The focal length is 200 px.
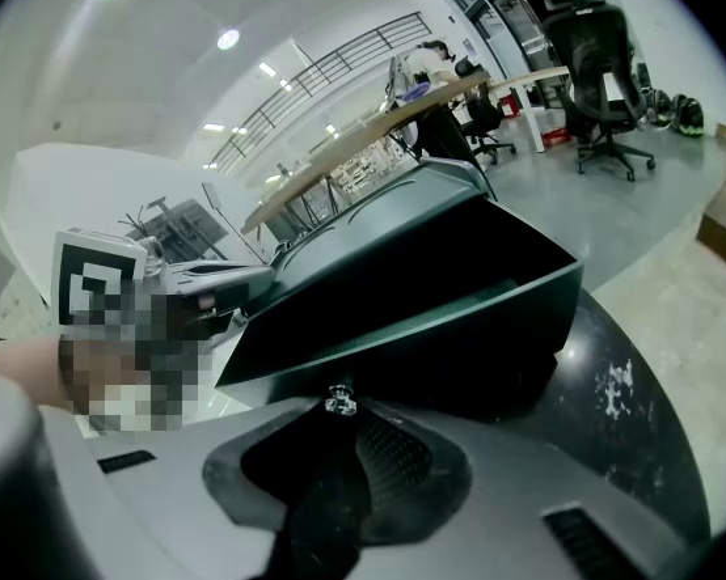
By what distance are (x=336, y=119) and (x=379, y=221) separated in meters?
6.24

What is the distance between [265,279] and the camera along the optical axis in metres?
0.19

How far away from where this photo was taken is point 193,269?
0.518 ft

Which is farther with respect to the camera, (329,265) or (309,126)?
(309,126)

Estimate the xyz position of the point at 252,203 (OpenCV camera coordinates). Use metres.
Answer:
(-2.206, -1.786, 3.488)

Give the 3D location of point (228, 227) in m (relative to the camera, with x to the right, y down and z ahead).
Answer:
(-1.926, -0.940, 2.442)

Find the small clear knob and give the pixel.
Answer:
(338,401)

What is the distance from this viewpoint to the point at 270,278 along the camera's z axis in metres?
0.19

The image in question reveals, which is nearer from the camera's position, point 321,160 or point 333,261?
point 333,261

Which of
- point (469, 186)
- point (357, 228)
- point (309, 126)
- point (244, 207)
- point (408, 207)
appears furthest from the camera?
point (309, 126)

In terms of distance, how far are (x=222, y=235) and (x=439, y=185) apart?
2.79m

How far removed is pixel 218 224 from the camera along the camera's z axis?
2.15 m

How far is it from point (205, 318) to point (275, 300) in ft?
0.21

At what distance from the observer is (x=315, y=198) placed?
8.308 feet

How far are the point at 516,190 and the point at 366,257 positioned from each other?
1.74 m

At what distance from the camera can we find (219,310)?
0.14 m

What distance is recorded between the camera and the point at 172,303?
0.11 meters

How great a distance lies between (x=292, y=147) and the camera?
15.127 feet
